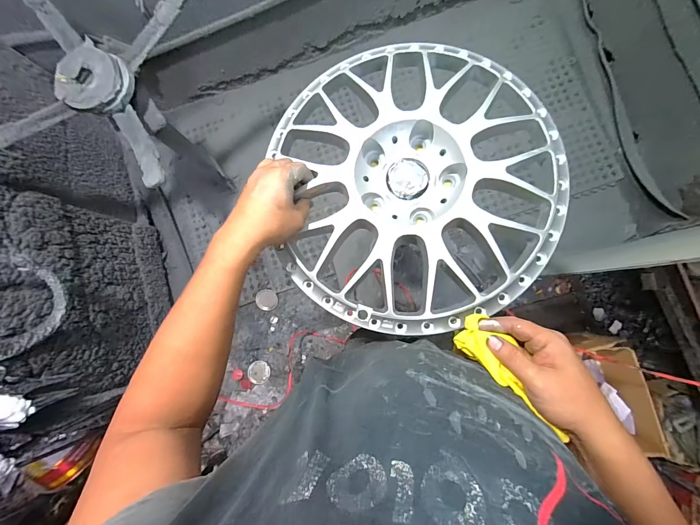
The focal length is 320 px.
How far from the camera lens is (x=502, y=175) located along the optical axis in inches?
15.65

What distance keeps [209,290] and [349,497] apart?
0.234 m

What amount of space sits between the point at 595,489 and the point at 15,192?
1393 millimetres

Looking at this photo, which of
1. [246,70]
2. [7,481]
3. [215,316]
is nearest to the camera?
[215,316]

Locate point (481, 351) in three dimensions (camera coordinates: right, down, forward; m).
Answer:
(0.145, 0.098, 0.349)

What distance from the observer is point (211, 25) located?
50.40 inches

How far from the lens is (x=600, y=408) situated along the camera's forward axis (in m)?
0.300

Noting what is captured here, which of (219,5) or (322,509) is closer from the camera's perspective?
(322,509)

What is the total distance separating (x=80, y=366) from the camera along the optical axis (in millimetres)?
873

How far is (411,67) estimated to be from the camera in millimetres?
466

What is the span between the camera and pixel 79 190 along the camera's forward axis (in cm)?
119.3

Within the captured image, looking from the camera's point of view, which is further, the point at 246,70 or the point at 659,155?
the point at 246,70

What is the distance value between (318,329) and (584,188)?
131.4cm

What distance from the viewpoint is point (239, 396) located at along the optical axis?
4.619 ft

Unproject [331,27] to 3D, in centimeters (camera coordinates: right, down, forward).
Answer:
(-8.6, -108.0, 145.7)

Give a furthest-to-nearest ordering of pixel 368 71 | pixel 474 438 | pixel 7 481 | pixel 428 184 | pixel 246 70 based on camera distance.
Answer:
pixel 246 70 > pixel 7 481 > pixel 368 71 > pixel 428 184 > pixel 474 438

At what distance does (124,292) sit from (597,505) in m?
1.385

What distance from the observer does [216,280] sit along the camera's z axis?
0.342 metres

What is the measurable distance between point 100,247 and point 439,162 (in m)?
1.242

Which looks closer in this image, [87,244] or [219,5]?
[87,244]

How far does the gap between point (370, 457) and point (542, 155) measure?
0.411 meters

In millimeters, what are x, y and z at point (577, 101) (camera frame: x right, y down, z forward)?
(963, -682, 1344)

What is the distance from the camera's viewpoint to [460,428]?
10.48 inches
